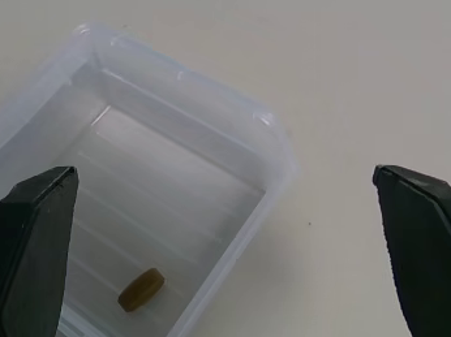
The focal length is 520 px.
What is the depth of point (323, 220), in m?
0.22
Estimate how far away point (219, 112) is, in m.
0.24
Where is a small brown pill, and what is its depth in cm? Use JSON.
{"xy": [140, 289], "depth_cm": 20.3}
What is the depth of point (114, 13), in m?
0.31
